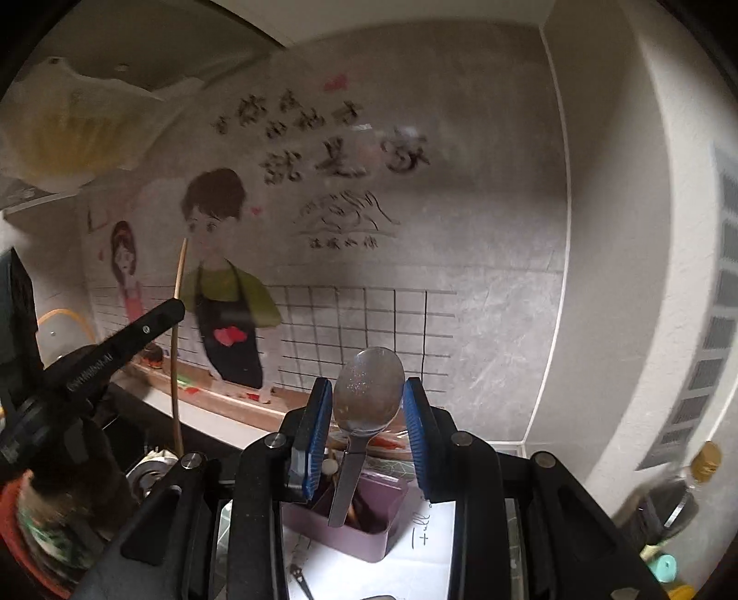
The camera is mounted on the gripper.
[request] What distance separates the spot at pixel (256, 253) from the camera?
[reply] Approximately 0.408 metres.
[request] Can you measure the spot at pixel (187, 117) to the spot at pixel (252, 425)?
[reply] Approximately 0.641 metres.
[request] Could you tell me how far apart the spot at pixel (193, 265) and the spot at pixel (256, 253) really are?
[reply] Approximately 0.165 metres.
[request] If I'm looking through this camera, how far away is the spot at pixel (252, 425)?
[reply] Approximately 0.546 metres.
